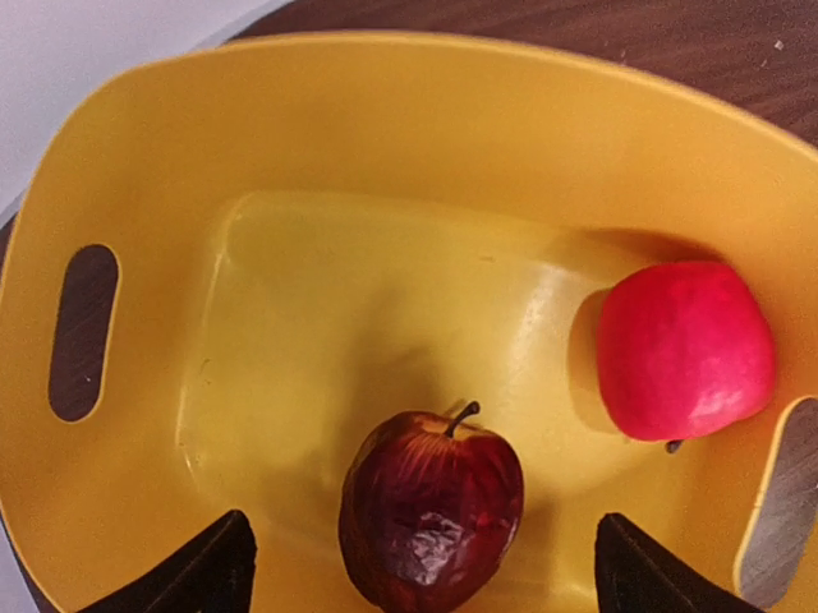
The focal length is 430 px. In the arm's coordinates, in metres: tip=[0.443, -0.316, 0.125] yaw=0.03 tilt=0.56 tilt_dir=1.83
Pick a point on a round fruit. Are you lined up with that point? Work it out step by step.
Round fruit: at (685, 350)
Going straight down, the gripper lands at: (441, 498)
Error right in the picture ≈ 0.080 m
Error up in the picture ≈ 0.046 m
Picture right, in the arm's axes = (cos(yaw), sin(yaw)) = (cos(0.03), sin(0.03)) = (1.000, 0.030)
Picture up, in the arm's axes = (-sin(yaw), cos(yaw)) = (-0.030, 1.000)
Move = error right × picture right + error up × picture up = 0.080 × (1.000, 0.030) + 0.046 × (-0.030, 1.000) = (0.079, 0.048) m
Target = tip + move = (0.443, -0.316) + (0.079, 0.048) = (0.522, -0.268) m
Distance to move = √(0.079² + 0.048²) = 0.092 m
Lined up (within 0.02 m)? 0.092 ≥ 0.02, so no
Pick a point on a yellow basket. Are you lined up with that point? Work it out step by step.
Yellow basket: at (362, 229)
Going straight down, the gripper lands at: (441, 498)
Error right in the picture ≈ -0.045 m
Error up in the picture ≈ 0.110 m
Picture right, in the arm's axes = (cos(yaw), sin(yaw)) = (cos(0.03), sin(0.03)) = (1.000, 0.030)
Picture up, in the arm's axes = (-sin(yaw), cos(yaw)) = (-0.030, 1.000)
Move = error right × picture right + error up × picture up = -0.045 × (1.000, 0.030) + 0.110 × (-0.030, 1.000) = (-0.048, 0.109) m
Target = tip + move = (0.443, -0.316) + (-0.048, 0.109) = (0.395, -0.207) m
Distance to move = √((-0.048)² + 0.109²) = 0.119 m
Lined up (within 0.02 m)? 0.119 ≥ 0.02, so no
